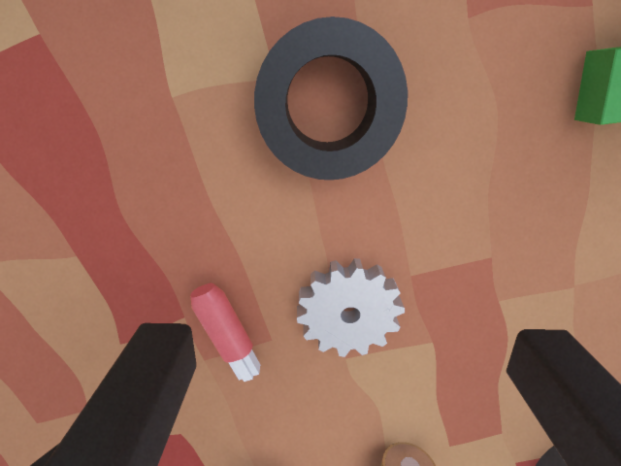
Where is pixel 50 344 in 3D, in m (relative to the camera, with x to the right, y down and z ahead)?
(-0.138, 0.059, 0.192)

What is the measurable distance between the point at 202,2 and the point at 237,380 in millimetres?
182

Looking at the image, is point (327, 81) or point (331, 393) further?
point (331, 393)

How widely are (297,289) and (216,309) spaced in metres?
0.04

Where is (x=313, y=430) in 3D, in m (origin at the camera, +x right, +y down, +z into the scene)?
(0.002, 0.122, 0.223)

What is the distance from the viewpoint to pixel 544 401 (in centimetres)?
6.6

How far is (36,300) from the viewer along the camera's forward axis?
18.0 cm

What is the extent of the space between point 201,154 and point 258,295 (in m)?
0.07

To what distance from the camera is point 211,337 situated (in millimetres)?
176

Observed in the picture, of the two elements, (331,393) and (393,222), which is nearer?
(393,222)

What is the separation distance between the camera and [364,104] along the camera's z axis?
0.474 feet

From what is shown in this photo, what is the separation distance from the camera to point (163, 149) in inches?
5.92

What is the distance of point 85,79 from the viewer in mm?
139

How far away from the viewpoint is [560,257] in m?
0.17

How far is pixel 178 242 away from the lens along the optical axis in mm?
168

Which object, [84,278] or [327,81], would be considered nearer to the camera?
[327,81]

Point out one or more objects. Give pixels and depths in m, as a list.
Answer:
- plug (225, 330): 0.174 m
- gear (346, 294): 0.170 m

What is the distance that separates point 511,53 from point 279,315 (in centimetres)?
15.2
